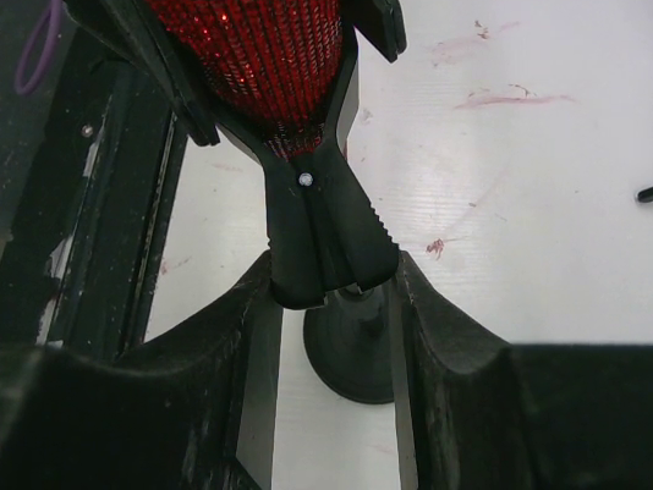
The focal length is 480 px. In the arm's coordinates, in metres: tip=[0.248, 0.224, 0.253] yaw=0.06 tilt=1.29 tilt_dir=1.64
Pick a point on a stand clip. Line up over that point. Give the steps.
Stand clip: pixel (320, 223)
Spot straight below the gripper: (338, 262)
Gap right in the picture ≈ -0.002 m
Gap up in the picture ≈ 0.001 m
Picture right, in the arm's axes = (cos(yaw), sin(yaw)) = (cos(0.06), sin(0.06)) = (0.998, 0.060)
Picture up, in the arm's axes = (-sin(yaw), cos(yaw)) = (-0.060, 0.998)
Move = gap right × picture right + gap up × picture up = -0.002 × (0.998, 0.060) + 0.001 × (-0.060, 0.998) = (-0.002, 0.001) m
Target = tip + move = (0.248, 0.224) + (-0.002, 0.001) = (0.246, 0.225) m
Length of the move = √((-0.002)² + 0.001²) = 0.002 m
Lined up already (within 0.02 m)? 0.002 < 0.02, so yes
